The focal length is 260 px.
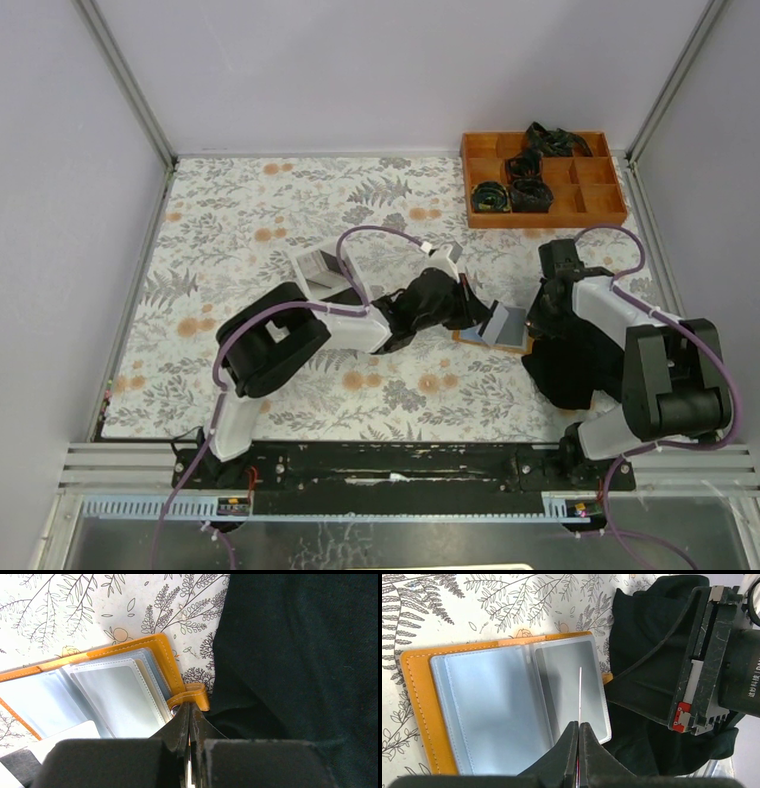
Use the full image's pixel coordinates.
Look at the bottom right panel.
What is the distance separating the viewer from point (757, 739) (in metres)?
0.508

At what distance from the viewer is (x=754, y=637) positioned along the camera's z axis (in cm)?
15.8

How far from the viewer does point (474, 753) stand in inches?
6.11

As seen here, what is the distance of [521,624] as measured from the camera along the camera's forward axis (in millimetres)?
198

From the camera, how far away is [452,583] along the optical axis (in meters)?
0.165

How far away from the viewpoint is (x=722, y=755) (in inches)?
11.32

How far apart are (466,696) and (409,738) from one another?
0.036 m

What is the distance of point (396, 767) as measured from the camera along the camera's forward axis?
0.137 metres

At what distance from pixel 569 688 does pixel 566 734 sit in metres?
0.092

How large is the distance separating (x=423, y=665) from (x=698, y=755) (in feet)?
0.860

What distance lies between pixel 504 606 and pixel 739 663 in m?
0.160

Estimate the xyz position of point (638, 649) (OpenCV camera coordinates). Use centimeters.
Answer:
(7.1, -3.2, 27.5)

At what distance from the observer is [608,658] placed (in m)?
0.270

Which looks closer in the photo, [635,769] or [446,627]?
[446,627]

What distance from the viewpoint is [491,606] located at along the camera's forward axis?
0.599 ft

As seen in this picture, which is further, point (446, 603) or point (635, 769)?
point (635, 769)

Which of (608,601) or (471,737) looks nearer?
(471,737)

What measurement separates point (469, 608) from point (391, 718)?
78 millimetres

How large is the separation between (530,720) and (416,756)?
2.77 inches

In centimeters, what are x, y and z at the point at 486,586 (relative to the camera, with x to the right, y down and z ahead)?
(-5.6, -6.3, 18.1)

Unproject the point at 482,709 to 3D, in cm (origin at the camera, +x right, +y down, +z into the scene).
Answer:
(-5.3, 1.8, 16.1)

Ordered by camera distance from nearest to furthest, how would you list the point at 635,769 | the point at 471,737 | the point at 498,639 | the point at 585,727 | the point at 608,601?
the point at 585,727 → the point at 471,737 → the point at 498,639 → the point at 635,769 → the point at 608,601

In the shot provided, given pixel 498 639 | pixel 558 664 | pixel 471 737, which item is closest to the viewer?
pixel 471 737
